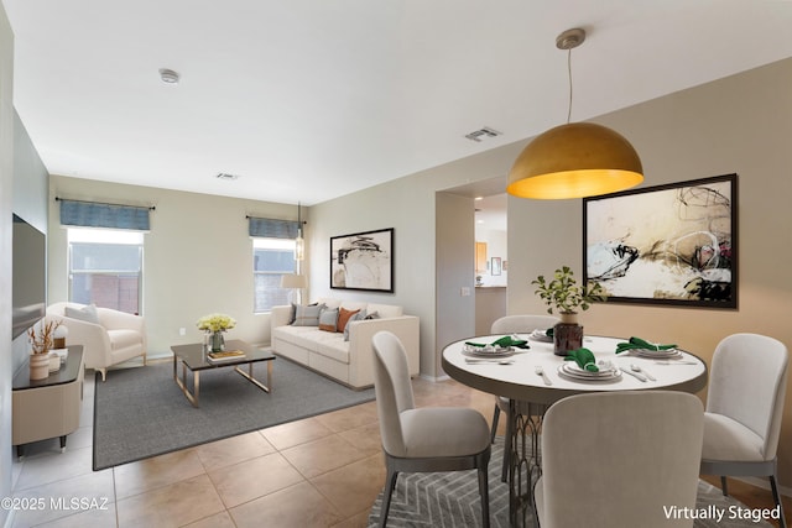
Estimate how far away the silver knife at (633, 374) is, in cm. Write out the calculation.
Edges: (620, 367), (647, 381)
Actual span across the line of sight ≈ 12.3 cm
Span in pixels = √((647 − 620)² + (381 − 367)²) = 30 px
Focal length ≈ 390 px
Distance from the camera = focal length × actual span / span in pixels = 390 × 12.3 / 30 = 159.9 cm
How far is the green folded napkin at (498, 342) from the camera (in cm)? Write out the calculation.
Edges: (465, 342), (528, 344)
Actual span across the line of sight ≈ 34.1 cm
Span in pixels = √((528 − 465)² + (344 − 342)²) = 63 px
Distance from the camera = focal length × actual span / span in pixels = 390 × 34.1 / 63 = 211.1 cm
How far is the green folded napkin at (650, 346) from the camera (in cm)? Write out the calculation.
Edges: (615, 348), (677, 345)
Actual span across the line of sight ≈ 30.8 cm
Span in pixels = √((677 − 615)² + (348 − 345)²) = 62 px
Distance from the camera = focal length × actual span / span in pixels = 390 × 30.8 / 62 = 193.7 cm
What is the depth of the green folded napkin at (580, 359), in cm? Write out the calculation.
Edges: (569, 352), (599, 370)
Actual span across the line of sight ≈ 14.1 cm
Span in pixels = √((599 − 569)² + (370 − 352)²) = 35 px
Distance from the camera = focal length × actual span / span in pixels = 390 × 14.1 / 35 = 157.1 cm
